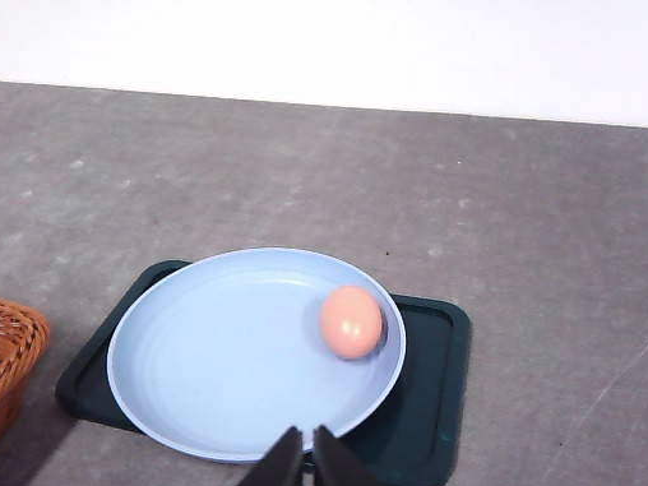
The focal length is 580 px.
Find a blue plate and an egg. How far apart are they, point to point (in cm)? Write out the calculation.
Blue plate: at (220, 384), depth ≈ 39.2 cm
Egg: at (352, 323), depth ≈ 37.9 cm
Gap across the image ≈ 9.9 cm
Depth gap = 39.2 − 37.9 = 1.3 cm
Distance = √(gap across the image² + depth gap²) = √(9.9² + 1.3²) = 10.0 cm
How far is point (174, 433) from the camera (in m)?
0.35
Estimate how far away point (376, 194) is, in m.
0.57
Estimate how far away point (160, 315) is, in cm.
42.6
